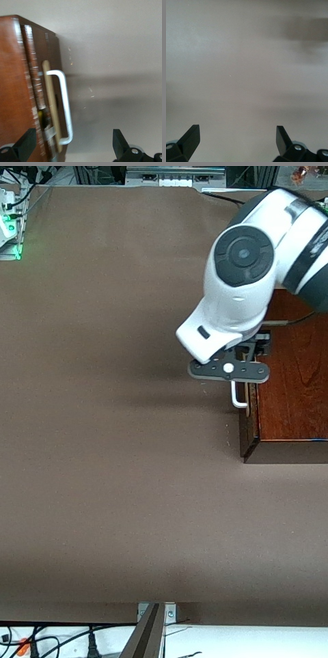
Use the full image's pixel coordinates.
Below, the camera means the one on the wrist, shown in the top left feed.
depth from camera for the yellow block at pixel (40, 116)
=> Around 22.6 centimetres.
i need the depth for the point at (94, 111)
=> Around 43.7 centimetres.
Now determine: the point at (11, 84) or the handle at pixel (64, 104), which is farther from the camera?
=> The handle at pixel (64, 104).
